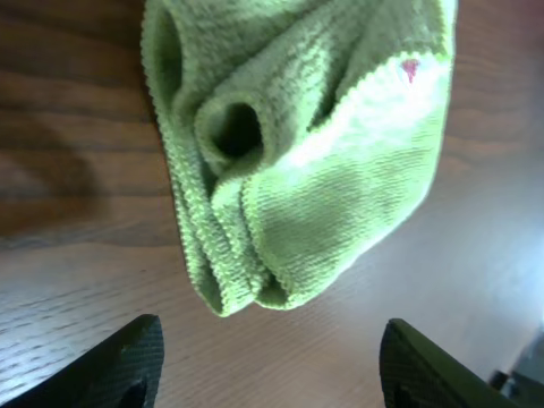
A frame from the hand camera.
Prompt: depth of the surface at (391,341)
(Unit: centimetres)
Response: 9 cm

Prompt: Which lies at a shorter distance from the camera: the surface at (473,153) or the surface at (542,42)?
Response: The surface at (473,153)

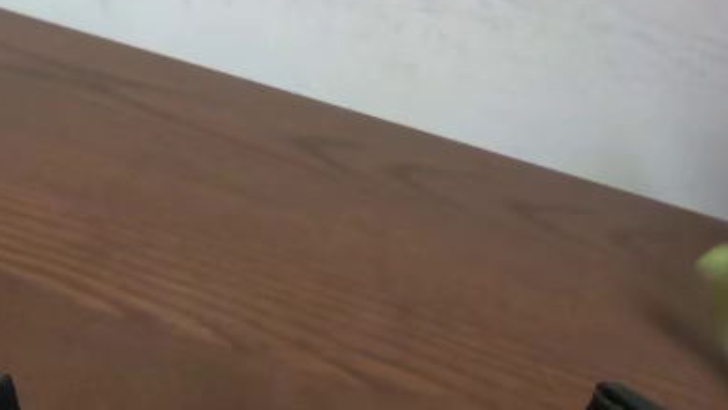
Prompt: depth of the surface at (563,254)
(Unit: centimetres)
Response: 51 cm

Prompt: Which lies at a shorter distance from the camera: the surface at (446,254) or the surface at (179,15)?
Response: The surface at (446,254)

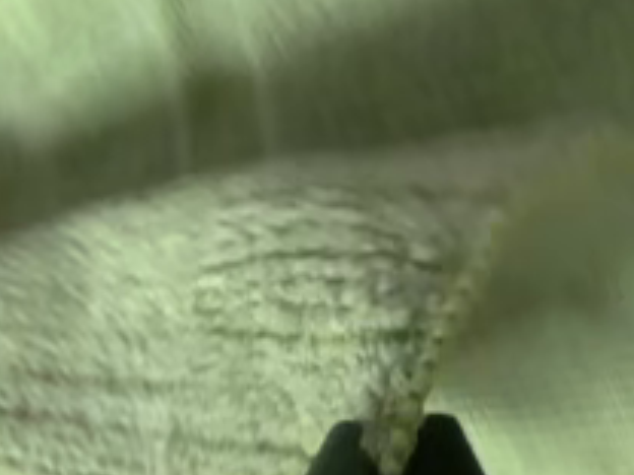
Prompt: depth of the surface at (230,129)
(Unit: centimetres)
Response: 23 cm

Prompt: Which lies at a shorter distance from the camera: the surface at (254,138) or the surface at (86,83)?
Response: The surface at (254,138)

